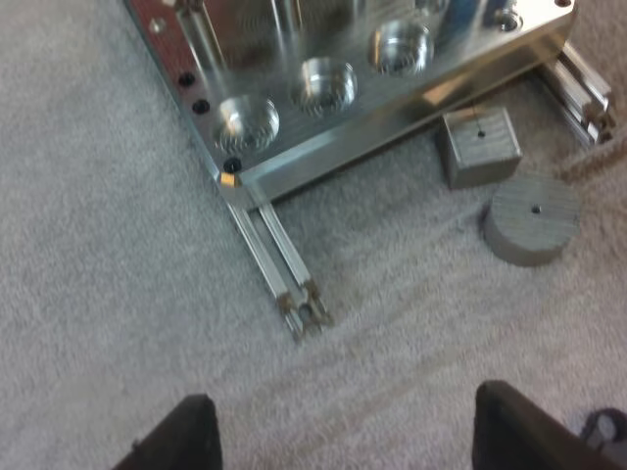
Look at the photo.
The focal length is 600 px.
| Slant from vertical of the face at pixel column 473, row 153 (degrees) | 89 |
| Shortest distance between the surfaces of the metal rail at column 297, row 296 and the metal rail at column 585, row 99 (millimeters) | 197 |
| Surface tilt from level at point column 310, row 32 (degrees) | 1 |
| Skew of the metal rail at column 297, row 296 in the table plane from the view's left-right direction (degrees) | 63 |
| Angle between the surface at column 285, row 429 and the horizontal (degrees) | 0 |
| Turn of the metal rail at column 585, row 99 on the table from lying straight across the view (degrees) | 61 |
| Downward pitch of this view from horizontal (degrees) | 66 |
